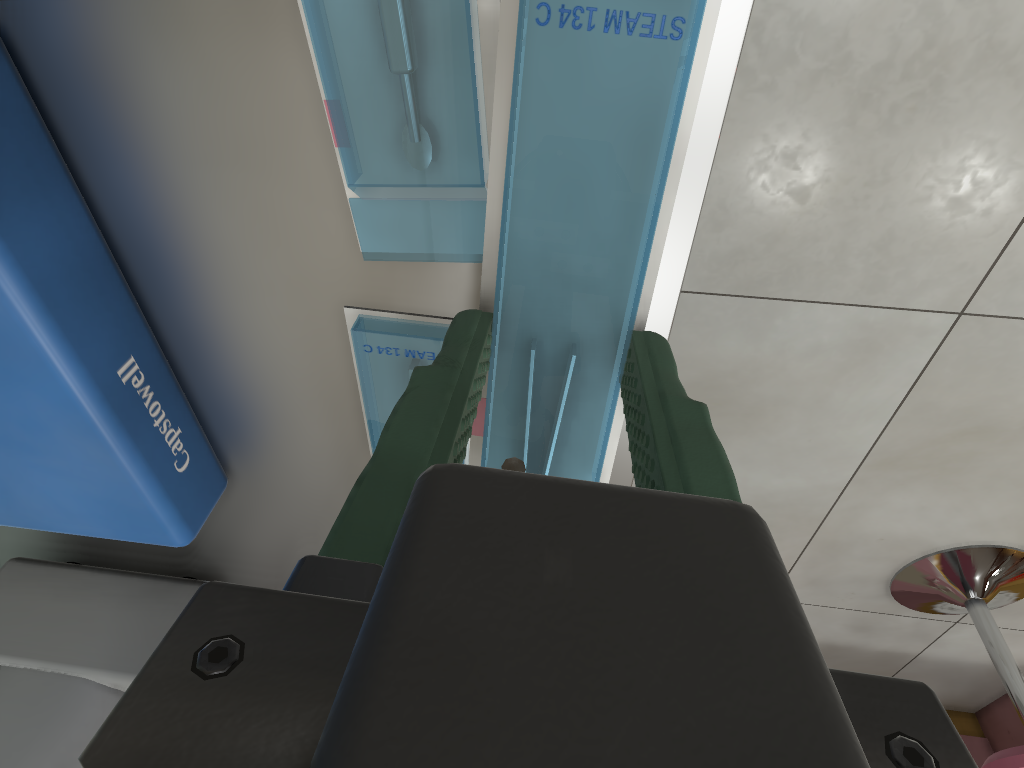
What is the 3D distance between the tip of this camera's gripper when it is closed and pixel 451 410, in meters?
0.06

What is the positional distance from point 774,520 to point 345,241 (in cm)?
172.8

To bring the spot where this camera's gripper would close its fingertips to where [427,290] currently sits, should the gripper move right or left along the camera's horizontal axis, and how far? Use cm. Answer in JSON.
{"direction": "left", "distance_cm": 4.8}

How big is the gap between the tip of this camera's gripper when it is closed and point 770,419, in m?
1.39

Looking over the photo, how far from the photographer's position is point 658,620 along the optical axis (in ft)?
0.12

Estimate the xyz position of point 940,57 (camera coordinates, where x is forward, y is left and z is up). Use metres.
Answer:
(0.867, -0.655, 0.499)

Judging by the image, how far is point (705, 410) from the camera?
0.414 ft

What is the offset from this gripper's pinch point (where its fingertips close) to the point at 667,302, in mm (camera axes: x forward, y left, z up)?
(53, -47, 21)

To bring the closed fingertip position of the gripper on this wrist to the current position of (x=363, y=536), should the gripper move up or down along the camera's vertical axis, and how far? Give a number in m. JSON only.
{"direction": "down", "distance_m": 0.034}

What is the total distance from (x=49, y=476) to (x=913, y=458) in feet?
5.57

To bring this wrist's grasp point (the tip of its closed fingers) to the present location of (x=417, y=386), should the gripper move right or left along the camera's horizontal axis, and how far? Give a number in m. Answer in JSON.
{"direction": "left", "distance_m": 0.034}

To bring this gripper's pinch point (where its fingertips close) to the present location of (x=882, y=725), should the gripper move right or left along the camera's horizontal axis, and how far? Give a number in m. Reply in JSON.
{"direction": "right", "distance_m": 0.023}

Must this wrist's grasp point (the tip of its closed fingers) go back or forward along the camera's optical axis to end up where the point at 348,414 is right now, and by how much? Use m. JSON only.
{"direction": "forward", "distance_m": 0.120}

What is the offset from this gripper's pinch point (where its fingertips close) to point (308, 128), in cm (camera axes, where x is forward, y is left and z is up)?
(2.5, 8.3, 7.6)

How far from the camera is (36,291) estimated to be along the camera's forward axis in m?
0.20

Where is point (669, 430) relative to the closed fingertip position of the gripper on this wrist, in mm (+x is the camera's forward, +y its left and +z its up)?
(-50, -19, -21)

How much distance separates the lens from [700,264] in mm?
1147

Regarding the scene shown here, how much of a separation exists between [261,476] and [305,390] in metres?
0.09

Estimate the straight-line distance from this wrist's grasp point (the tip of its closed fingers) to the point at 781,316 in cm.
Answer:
118.4

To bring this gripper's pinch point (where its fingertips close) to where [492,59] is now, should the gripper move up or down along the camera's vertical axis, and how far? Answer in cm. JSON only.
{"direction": "up", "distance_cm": 8.6}
